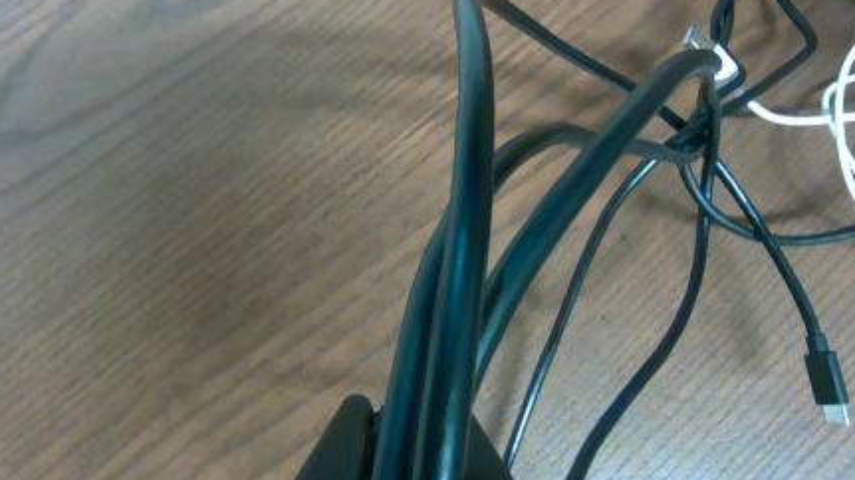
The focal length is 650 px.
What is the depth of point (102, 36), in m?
0.355
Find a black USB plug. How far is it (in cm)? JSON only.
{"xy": [822, 360], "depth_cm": 26.8}
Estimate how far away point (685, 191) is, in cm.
29.9
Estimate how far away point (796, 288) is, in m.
0.277
